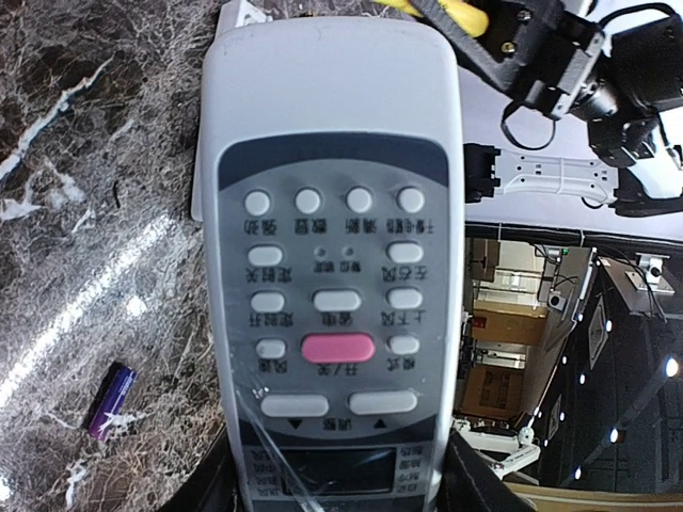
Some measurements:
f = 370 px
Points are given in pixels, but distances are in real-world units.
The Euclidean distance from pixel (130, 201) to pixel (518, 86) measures 0.216 m.
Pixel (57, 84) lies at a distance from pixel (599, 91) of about 0.327 m.
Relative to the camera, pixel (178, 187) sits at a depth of 0.196 m.
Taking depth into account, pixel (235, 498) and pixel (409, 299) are 0.069 m apart.
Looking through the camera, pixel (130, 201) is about 0.168 m away.
